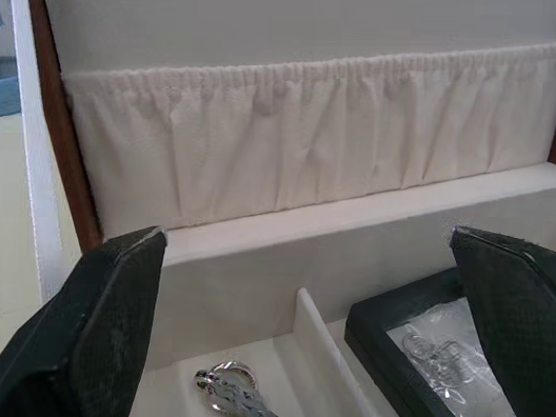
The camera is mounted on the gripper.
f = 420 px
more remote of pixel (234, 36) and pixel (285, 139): Pixel (285, 139).
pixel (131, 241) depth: 84 mm.
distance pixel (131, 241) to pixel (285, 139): 85 mm.
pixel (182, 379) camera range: 161 mm.
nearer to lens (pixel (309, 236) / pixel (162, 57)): Pixel (162, 57).
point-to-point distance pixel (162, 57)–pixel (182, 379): 118 mm.
